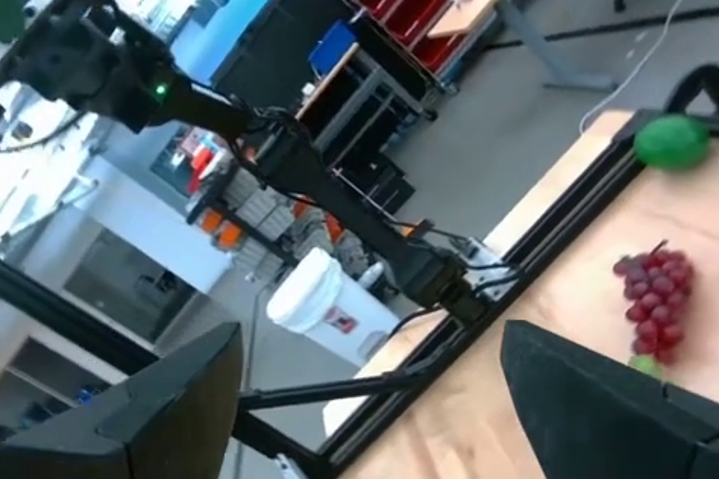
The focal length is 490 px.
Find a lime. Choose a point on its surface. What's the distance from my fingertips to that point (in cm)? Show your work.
Where the fingertips would meet: at (371, 339), depth ≈ 10.9 cm
Lime: at (674, 137), depth ≈ 57.5 cm
Ahead = object depth - fingertip depth = 57.5 - 10.9 = 46.6 cm
Right of the fingertips ≈ 40.6 cm
Down from the fingertips ≈ -16.0 cm
Total distance = √(ahead² + right² + down²) = √(46.6² + 40.6² + (-16.0)²) = 63.8 cm
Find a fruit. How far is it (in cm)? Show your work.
Position in the image: (657, 273)
Opposite edges: (649, 252), (673, 360)
Apparent span = √((673 - 649)² + (360 - 252)²) = 111 px
Real span ≈ 11.6 cm
Depth = focal length × real span / apparent span = 490 × 11.6 / 111 = 51.2 cm
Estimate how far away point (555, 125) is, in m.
2.600
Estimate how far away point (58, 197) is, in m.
4.899
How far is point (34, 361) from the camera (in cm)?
476.8
